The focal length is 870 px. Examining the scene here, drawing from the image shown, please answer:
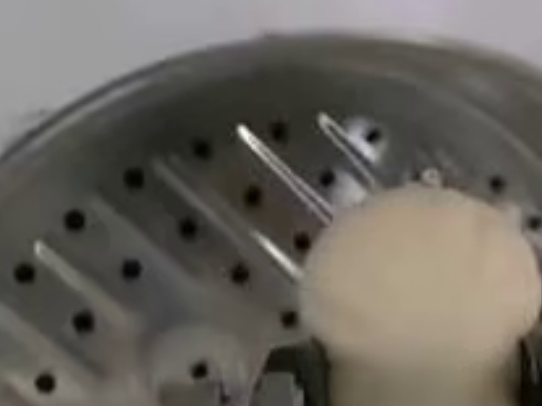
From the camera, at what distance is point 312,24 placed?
17.89 inches

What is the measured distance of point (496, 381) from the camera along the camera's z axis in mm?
212

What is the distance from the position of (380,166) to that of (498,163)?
0.046 m

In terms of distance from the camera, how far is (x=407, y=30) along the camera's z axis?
467mm

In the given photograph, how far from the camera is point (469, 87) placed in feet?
0.933

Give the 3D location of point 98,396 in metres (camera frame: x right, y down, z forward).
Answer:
(-0.056, 0.064, 0.303)

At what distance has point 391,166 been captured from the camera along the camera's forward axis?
1.025 feet

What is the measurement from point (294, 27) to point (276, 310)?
0.193m

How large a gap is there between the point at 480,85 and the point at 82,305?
14.9 centimetres

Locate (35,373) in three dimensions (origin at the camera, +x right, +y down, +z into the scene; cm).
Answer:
(-7.5, 5.5, 29.7)

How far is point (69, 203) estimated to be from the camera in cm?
29.1

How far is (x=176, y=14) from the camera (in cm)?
44.0

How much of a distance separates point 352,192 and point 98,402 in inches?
4.37

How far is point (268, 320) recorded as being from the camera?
1.023ft

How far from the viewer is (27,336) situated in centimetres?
29.5

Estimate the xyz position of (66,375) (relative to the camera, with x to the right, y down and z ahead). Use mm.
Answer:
(-66, 56, 300)
